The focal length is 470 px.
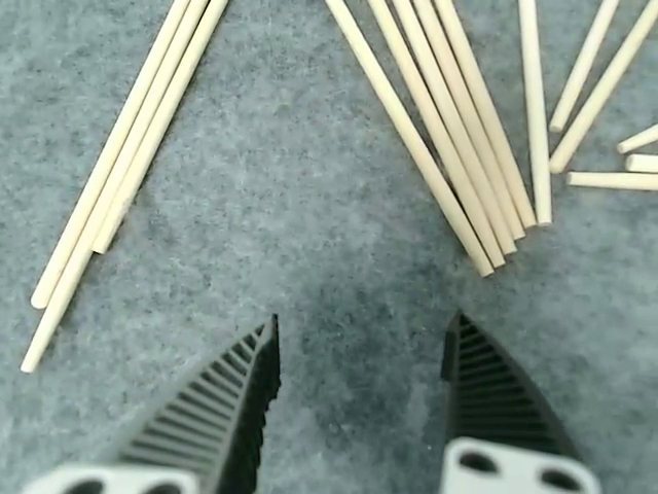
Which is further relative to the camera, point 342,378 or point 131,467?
point 342,378

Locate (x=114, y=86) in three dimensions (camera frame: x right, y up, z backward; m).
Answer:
(-0.073, 0.055, -0.169)

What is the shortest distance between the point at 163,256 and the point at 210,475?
0.306ft

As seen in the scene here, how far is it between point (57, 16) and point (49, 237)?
0.278ft

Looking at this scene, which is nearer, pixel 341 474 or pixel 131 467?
pixel 131 467

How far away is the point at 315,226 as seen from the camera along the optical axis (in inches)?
6.09

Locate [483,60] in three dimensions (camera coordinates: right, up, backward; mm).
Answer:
(58, 63, -164)

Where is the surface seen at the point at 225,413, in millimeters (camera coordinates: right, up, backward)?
(-17, -32, -89)

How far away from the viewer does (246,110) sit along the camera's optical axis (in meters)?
0.164

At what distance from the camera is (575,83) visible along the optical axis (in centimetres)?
15.7

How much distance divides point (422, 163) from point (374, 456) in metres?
0.092

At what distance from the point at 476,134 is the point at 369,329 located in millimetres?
73

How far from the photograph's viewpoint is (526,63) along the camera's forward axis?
160 mm

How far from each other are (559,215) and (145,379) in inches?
5.59

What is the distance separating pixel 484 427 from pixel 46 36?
0.193 meters

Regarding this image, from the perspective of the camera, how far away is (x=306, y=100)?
0.164 meters

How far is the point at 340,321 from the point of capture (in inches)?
5.84

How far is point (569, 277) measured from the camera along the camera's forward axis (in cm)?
14.7

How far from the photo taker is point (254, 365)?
0.103m

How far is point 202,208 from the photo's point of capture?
0.519ft

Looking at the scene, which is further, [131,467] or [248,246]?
[248,246]
